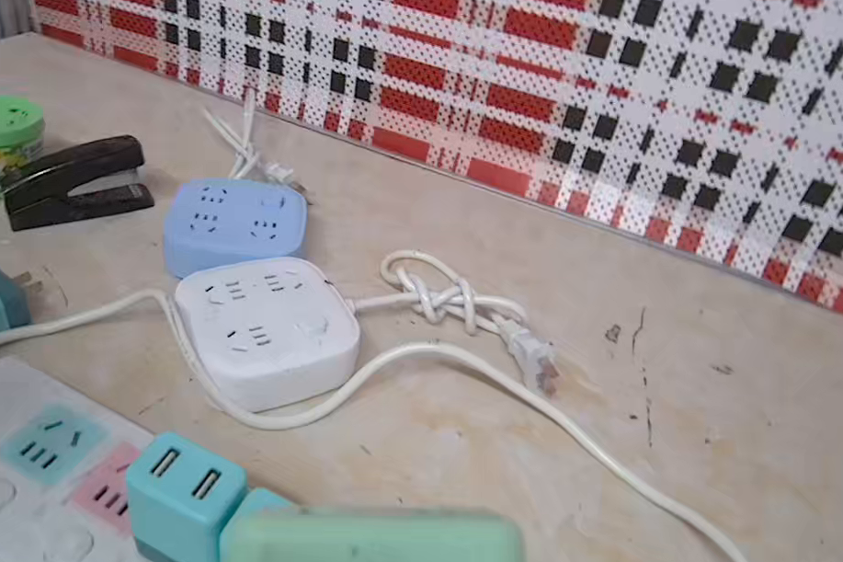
<question>Distance of the power strip at 5,467 from the lens (cm)?</question>
<answer>From the lens, the power strip at 5,467 is about 26.5 cm away.</answer>
<question>Looking at the white socket block at 269,321, how wide is it (cm)?</question>
<answer>A gripper closing on the white socket block at 269,321 needs an opening of about 9.5 cm.</answer>
<question>Of the white socket block at 269,321 and the stapler, which is a longer way from the camera?</question>
<answer>Between the white socket block at 269,321 and the stapler, the object deeper in the scene is the stapler.</answer>
